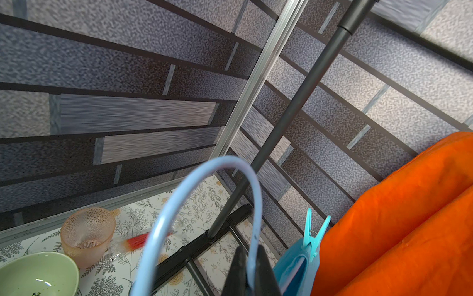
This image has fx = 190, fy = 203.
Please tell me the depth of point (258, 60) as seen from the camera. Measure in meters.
0.562 m

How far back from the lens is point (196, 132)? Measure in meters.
0.605 m

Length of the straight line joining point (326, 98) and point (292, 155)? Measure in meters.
0.179 m

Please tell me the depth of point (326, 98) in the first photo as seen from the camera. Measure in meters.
0.485 m

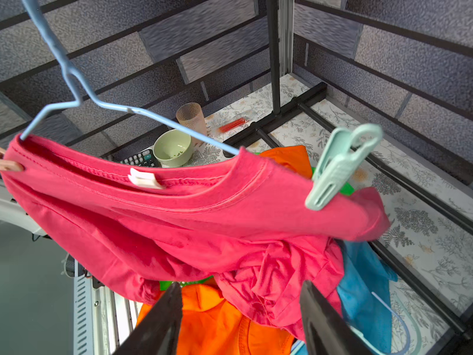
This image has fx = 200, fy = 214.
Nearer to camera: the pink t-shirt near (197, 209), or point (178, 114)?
The pink t-shirt near (197, 209)

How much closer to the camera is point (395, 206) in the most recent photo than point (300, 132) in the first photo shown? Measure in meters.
0.119 m

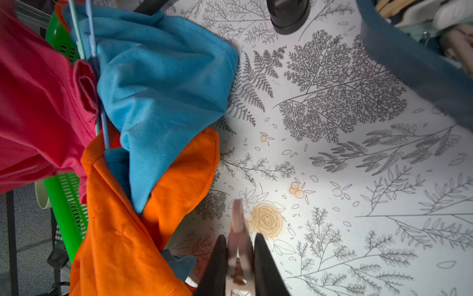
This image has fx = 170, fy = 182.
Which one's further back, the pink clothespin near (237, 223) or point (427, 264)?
Point (427, 264)

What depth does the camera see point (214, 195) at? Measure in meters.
0.239 m

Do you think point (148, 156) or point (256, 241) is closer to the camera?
Point (256, 241)

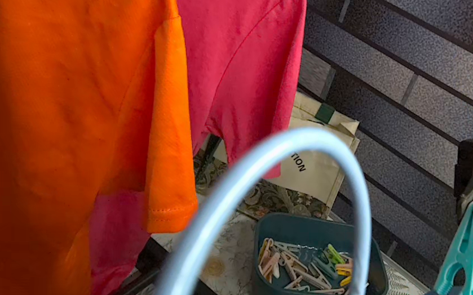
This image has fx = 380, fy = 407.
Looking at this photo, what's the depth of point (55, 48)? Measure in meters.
0.276 m

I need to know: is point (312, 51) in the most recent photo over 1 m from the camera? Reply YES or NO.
NO

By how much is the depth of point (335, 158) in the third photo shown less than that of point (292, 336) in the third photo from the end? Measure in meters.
0.122 m

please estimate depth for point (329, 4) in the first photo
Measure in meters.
0.451 m

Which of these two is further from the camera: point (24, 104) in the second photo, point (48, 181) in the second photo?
Point (24, 104) in the second photo

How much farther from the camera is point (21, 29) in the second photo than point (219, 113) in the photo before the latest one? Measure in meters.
0.238 m

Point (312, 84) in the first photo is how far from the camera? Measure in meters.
0.279 m

